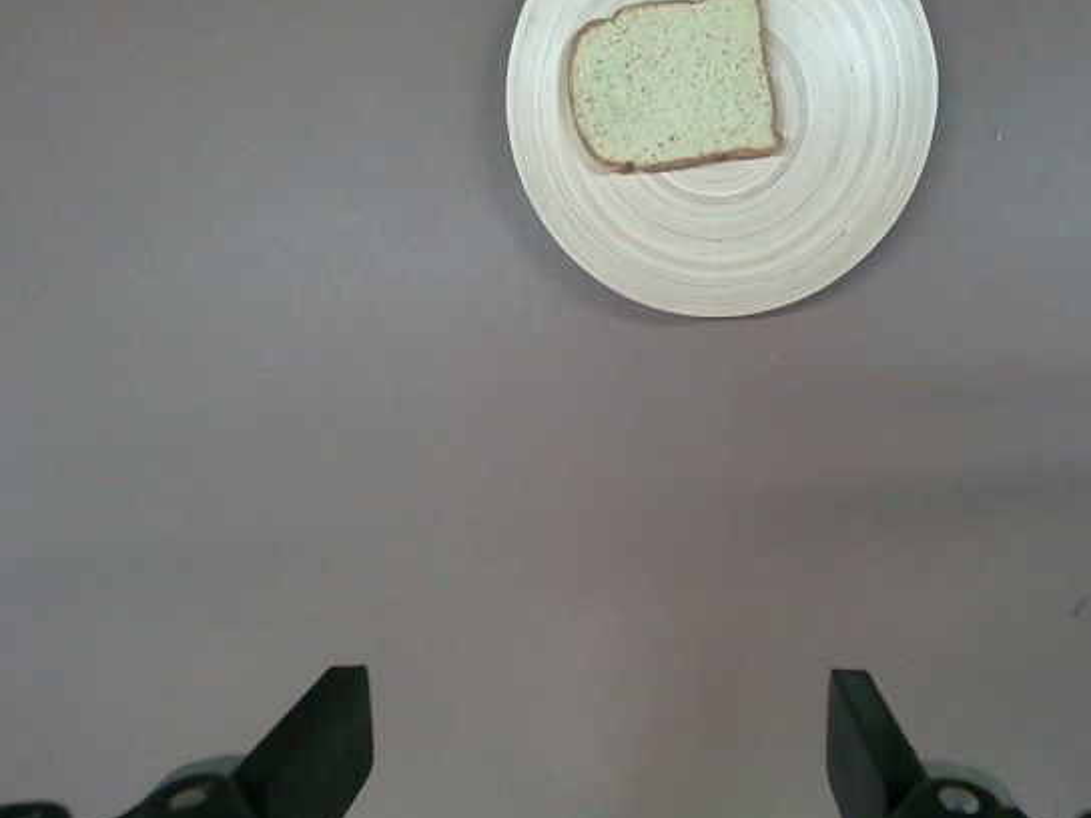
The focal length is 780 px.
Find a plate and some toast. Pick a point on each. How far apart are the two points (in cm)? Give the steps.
Plate: pixel (803, 233), depth ≈ 57.2 cm
Toast: pixel (674, 75), depth ≈ 54.5 cm
Offset in the image plane ≈ 14.2 cm
Depth offset = 57.2 - 54.5 = 2.7 cm
Straight-line distance = √(offset in the image plane² + depth offset²) = √(14.2² + 2.7²) = 14.5 cm
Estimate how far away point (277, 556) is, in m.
0.647
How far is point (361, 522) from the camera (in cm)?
64.0
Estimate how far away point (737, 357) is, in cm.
60.8
